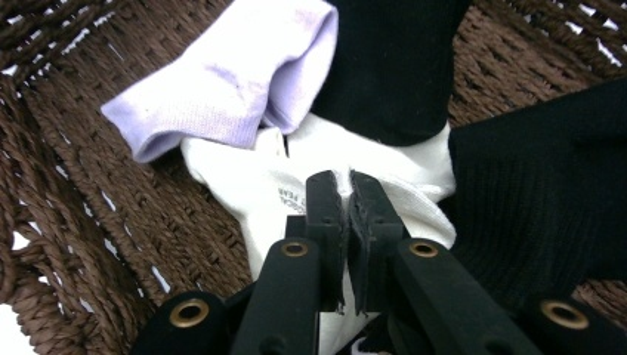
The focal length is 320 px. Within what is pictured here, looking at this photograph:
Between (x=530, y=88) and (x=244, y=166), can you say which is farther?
(x=530, y=88)

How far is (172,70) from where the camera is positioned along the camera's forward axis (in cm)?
14.4

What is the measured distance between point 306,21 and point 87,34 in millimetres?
150

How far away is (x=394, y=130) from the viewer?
15.2 centimetres

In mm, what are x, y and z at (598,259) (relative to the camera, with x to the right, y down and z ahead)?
(111, 32, 125)

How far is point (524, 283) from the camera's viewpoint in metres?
0.091

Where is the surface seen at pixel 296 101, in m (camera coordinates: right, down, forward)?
(-0.008, -0.035, 0.147)

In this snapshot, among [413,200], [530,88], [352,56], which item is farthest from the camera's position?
[530,88]

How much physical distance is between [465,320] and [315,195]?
53 millimetres

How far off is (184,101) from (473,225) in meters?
0.124

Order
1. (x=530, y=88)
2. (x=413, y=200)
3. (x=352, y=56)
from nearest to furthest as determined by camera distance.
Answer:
(x=413, y=200)
(x=352, y=56)
(x=530, y=88)

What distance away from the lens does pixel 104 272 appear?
0.454ft

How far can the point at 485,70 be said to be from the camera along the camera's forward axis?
0.173m

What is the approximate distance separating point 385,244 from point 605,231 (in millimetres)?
110

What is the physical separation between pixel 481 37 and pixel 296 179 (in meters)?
0.137

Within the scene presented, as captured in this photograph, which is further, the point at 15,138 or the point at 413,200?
the point at 15,138

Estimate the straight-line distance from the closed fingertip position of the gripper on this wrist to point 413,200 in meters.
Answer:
0.029

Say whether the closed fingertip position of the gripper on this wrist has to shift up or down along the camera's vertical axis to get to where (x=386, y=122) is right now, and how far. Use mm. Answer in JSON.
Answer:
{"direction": "up", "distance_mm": 33}

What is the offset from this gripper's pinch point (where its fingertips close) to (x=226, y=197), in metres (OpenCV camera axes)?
(-0.044, 0.002, 0.019)

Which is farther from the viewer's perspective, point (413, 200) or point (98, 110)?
point (98, 110)

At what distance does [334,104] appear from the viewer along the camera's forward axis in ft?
0.524

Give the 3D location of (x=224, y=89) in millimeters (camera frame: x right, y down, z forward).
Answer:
(-39, -38, 140)

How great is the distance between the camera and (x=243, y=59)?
0.455 feet

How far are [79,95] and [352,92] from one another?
0.531 feet

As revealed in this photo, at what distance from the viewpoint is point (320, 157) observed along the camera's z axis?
0.532 feet

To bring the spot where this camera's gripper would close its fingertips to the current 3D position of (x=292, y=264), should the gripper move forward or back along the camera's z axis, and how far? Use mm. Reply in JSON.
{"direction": "back", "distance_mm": 47}

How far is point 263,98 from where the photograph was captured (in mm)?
138
